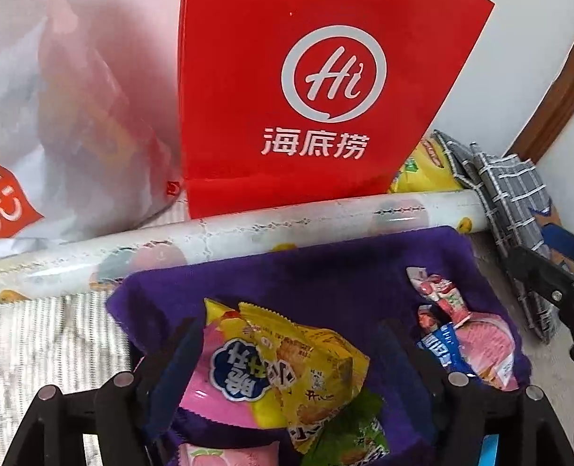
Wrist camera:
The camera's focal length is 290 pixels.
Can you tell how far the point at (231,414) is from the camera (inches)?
5.3 in
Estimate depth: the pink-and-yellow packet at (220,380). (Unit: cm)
13.8 cm
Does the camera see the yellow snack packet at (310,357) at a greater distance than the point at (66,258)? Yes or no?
no
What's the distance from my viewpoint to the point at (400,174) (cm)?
32.4 cm
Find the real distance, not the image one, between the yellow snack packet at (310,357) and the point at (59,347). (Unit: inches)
8.3 in
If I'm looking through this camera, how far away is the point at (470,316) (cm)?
21.2 cm
